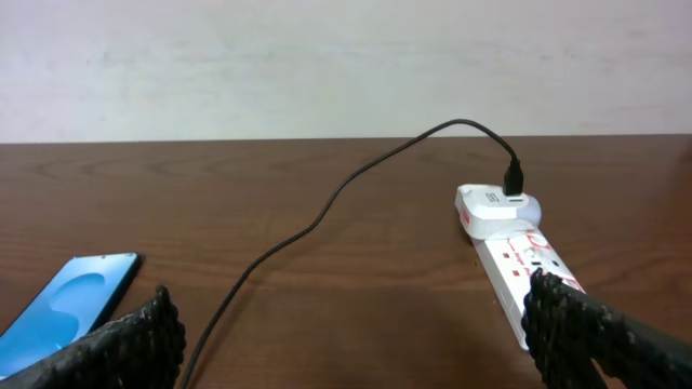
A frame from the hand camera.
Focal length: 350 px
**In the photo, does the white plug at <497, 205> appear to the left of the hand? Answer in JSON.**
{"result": false}

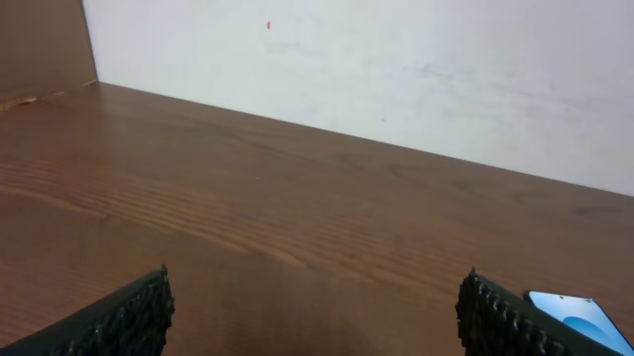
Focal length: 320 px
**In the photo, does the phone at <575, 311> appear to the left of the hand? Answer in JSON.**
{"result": false}

